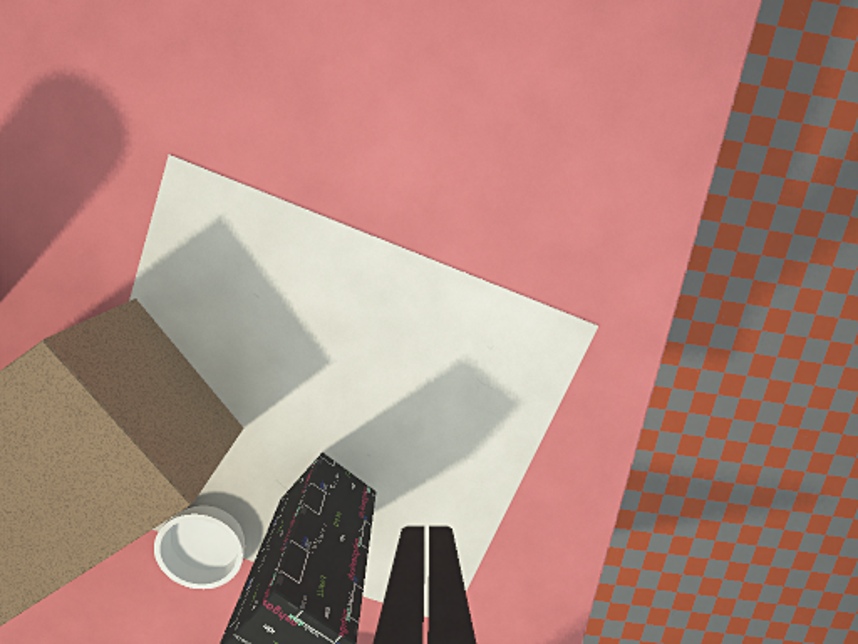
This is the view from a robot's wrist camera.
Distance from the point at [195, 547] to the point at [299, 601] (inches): 6
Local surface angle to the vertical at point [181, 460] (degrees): 0
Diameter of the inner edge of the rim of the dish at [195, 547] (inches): 2
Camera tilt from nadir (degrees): 15
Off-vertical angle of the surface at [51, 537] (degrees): 90
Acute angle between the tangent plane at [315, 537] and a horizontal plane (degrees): 90
